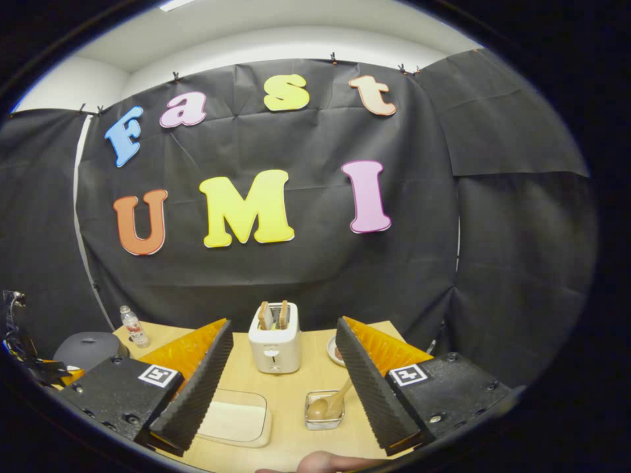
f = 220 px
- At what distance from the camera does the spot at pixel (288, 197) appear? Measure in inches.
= 31.4
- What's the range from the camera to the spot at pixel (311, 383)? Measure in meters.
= 0.436
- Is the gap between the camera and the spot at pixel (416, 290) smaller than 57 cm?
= No
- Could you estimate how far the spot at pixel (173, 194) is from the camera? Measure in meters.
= 0.714
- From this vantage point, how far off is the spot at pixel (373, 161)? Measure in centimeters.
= 81.4
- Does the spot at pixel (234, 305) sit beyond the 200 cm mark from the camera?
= No
